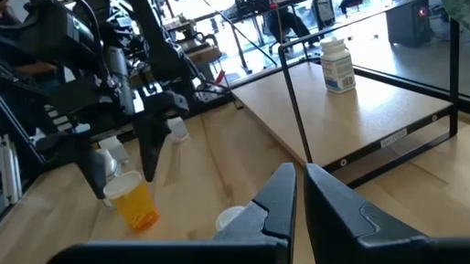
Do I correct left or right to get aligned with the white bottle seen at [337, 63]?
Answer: right
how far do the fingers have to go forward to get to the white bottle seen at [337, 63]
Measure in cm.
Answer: 35.4cm
